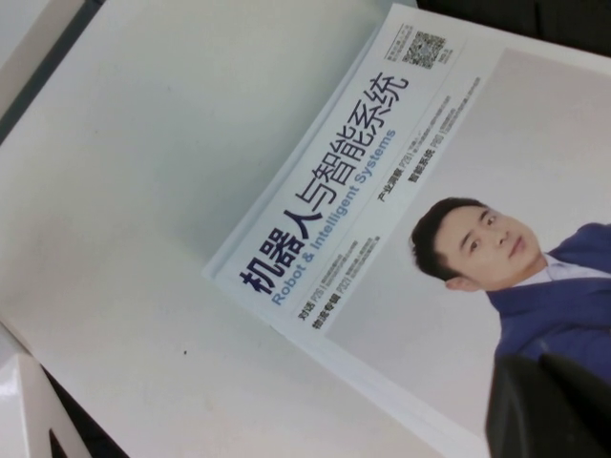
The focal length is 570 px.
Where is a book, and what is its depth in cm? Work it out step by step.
Position in the image: (449, 176)
Endpoints: (355, 388), (595, 55)
Span in the image = √((595 - 355)² + (388 - 55)²) = 410 px
True span ≈ 23.0 cm
Distance from the camera = focal length × true span / span in the image = 570 × 23.0 / 410 = 32.0 cm
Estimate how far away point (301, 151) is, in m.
0.387
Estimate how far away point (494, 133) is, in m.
0.338
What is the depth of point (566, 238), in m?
0.300
